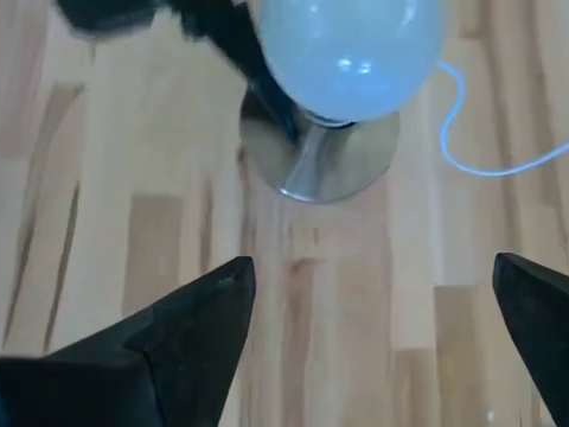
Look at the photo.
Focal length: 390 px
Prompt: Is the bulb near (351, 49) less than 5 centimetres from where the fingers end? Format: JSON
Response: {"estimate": false}

